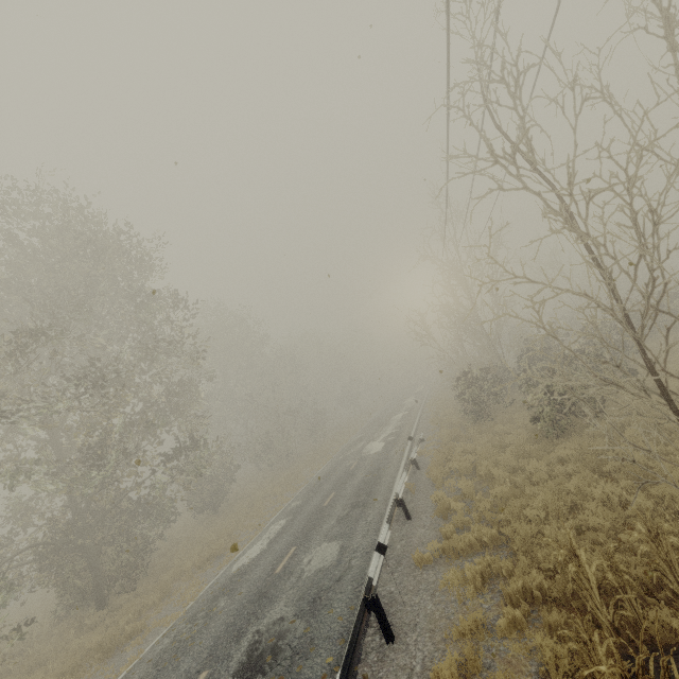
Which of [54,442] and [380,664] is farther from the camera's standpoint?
[54,442]

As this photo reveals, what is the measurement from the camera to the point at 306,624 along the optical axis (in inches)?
314

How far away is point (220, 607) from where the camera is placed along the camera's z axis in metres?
10.5

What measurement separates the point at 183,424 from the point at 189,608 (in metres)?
9.52

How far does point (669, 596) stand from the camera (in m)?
5.34

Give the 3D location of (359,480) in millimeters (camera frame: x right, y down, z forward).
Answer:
(1026, 7350, 17750)

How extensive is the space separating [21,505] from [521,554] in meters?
22.1

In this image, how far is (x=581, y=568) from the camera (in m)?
5.26

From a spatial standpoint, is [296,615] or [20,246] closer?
[296,615]

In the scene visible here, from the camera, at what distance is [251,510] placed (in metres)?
22.8

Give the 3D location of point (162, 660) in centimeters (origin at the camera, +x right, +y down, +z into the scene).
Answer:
(-470, 854, 903)

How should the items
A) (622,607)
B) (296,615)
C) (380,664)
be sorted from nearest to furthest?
(622,607)
(380,664)
(296,615)

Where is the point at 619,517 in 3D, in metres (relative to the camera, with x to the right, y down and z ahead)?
(6.06, 3.85, 7.36)

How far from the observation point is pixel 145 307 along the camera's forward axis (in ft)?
50.6

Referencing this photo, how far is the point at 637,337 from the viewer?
6426 mm

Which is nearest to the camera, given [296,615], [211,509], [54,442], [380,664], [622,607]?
[622,607]

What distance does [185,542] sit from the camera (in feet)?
65.1

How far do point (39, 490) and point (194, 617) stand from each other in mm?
6828

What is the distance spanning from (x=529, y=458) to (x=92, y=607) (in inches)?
770

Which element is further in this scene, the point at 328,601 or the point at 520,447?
the point at 520,447
